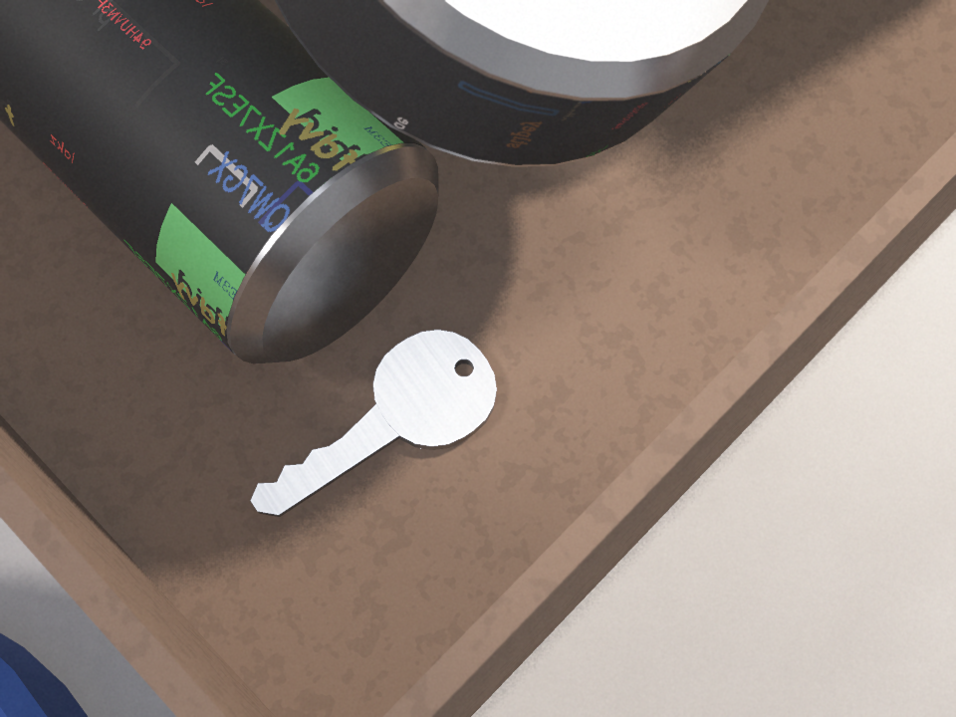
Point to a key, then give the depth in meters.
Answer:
(400,411), 0.241 meters

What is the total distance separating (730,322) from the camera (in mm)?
251

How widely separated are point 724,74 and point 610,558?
124 mm

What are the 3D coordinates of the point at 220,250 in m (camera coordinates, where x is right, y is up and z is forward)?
(-0.044, 0.019, 0.205)

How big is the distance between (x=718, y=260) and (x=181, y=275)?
0.370ft

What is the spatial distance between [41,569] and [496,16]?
0.466 ft

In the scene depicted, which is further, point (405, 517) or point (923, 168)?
point (405, 517)

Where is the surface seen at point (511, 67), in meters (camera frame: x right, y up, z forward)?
(0.005, 0.042, 0.172)

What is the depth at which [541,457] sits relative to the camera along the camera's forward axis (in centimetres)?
24.0

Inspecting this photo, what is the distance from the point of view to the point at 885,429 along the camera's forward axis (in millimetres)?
246

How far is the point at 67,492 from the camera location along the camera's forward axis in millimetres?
228

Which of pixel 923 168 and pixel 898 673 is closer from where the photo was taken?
pixel 923 168

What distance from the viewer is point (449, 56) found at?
0.172 metres

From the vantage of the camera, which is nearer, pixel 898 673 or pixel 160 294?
pixel 898 673

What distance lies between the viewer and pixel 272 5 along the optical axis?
278 mm

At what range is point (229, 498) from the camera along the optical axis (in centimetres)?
23.7

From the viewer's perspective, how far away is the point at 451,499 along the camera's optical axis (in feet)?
0.778

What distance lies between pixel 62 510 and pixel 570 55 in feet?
0.348
